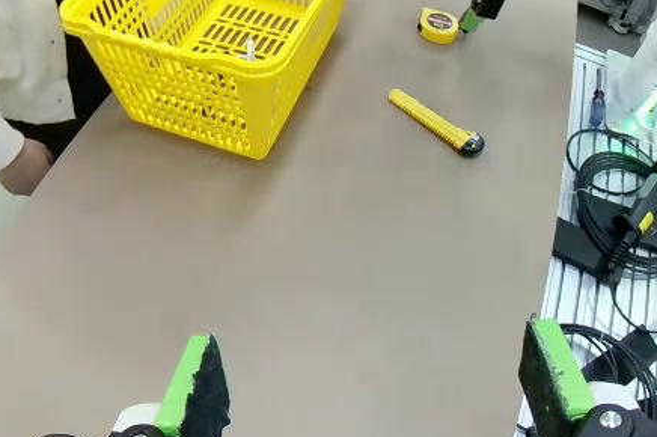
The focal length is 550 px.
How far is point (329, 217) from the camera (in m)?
0.60
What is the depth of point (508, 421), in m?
0.48
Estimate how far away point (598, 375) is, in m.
0.64
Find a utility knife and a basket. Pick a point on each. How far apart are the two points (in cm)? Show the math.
Utility knife: at (434, 122), depth: about 68.5 cm
Basket: at (223, 9), depth: about 79.1 cm
Offset across the image: about 35.2 cm
Depth offset = 79.1 - 68.5 = 10.6 cm
Distance = sqrt(offset across the image^2 + depth offset^2) = sqrt(35.2^2 + 10.6^2) = 36.8 cm
